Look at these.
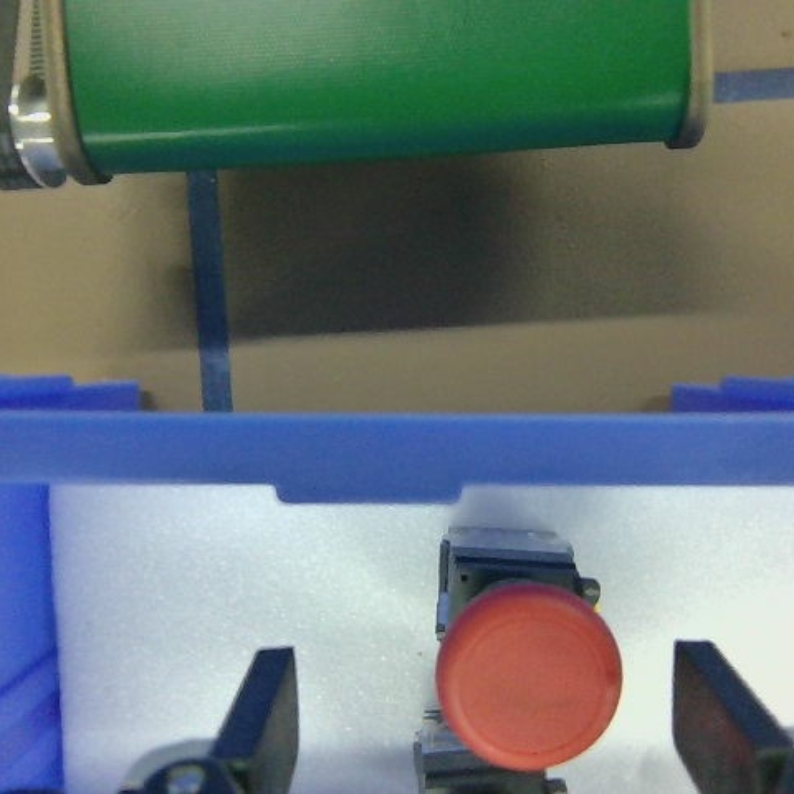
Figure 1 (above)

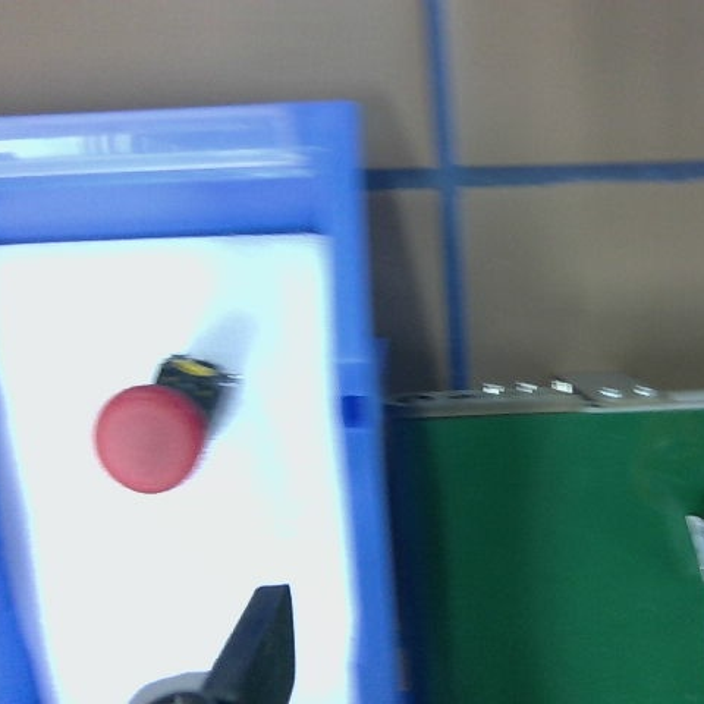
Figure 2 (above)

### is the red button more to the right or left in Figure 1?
Right.

